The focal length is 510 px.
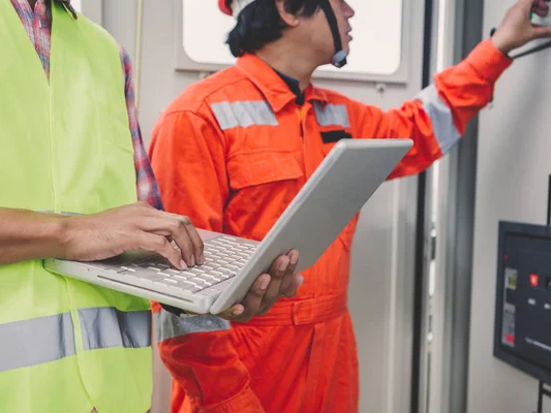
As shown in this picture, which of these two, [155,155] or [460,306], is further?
[460,306]

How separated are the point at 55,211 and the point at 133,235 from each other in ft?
0.40

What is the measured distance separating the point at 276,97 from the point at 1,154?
0.85m

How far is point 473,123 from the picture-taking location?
1674mm

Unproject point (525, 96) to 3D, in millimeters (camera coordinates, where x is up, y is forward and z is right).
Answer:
(299, 1359, 679)

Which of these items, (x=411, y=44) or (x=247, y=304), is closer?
(x=247, y=304)

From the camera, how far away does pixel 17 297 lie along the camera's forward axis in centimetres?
66

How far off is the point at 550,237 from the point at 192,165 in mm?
908

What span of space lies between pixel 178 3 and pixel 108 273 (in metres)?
1.19

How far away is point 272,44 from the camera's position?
1.48 m

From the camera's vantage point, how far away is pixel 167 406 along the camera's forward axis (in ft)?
5.42

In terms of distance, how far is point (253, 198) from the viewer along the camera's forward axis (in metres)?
1.35

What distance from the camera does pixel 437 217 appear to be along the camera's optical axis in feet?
5.69

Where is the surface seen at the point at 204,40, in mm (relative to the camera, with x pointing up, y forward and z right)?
(547, 1678, -235)

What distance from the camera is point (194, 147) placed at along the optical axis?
128cm

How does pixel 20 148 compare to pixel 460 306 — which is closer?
pixel 20 148

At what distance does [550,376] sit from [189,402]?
899 mm

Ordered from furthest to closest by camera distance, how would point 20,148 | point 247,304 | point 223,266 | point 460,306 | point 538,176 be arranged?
point 460,306 → point 538,176 → point 247,304 → point 223,266 → point 20,148

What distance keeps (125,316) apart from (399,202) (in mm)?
1257

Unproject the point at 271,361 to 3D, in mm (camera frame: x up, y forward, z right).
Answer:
(-406, 1323, -11)

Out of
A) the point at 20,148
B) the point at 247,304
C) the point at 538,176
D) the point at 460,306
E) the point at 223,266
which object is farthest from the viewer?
the point at 460,306

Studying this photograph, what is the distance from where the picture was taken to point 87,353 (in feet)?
2.35

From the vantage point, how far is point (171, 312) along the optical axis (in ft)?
3.47
